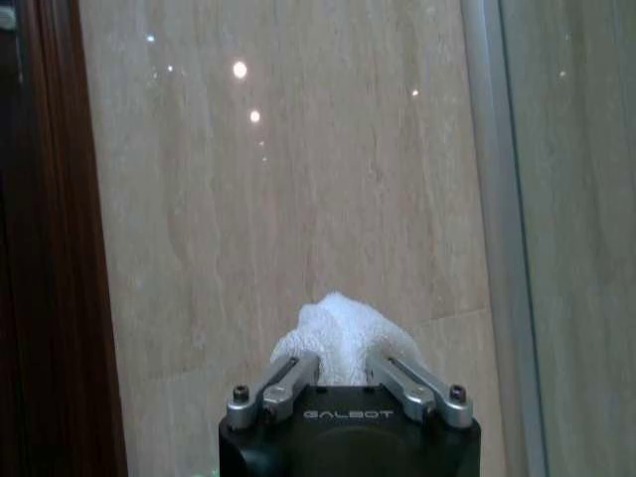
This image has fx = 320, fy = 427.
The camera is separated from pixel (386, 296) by 407 millimeters.
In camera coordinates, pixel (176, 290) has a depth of 385 millimeters.
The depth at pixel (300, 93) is 402 millimeters.
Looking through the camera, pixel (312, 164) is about 402 millimeters away.
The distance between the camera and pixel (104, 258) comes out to 377 millimeters.
